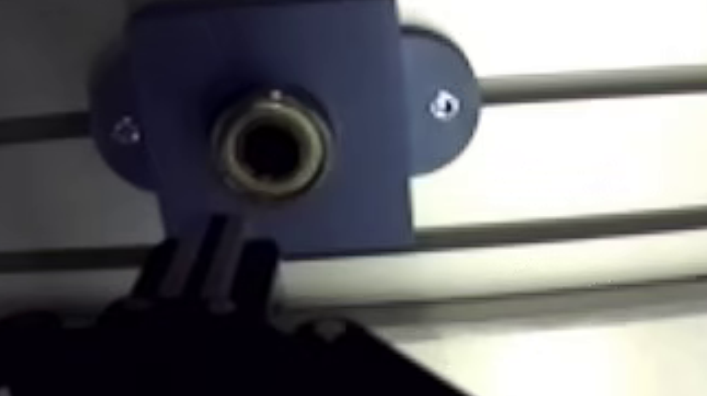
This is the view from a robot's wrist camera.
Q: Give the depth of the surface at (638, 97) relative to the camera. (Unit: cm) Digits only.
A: 25.1
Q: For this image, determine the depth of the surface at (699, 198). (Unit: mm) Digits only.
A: 265
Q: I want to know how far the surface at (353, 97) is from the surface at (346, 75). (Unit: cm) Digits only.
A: 0.7
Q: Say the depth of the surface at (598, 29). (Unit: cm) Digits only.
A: 24.1
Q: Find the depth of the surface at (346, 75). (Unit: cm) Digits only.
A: 22.6
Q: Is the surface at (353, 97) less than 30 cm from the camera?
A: Yes.
